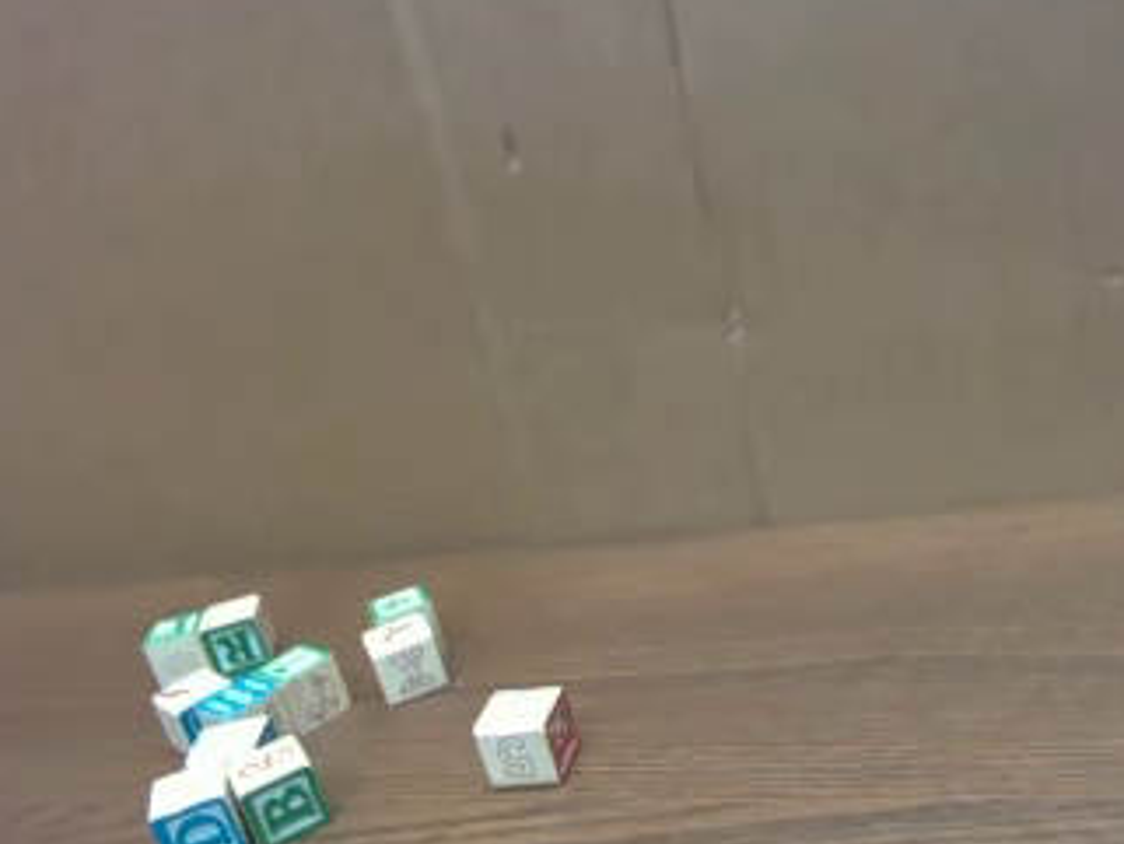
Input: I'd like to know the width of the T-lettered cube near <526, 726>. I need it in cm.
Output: 4.0 cm
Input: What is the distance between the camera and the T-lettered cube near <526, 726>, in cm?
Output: 45.4 cm
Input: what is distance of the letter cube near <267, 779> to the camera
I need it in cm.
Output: 45.8 cm
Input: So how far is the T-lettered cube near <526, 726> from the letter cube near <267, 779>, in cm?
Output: 10.8 cm
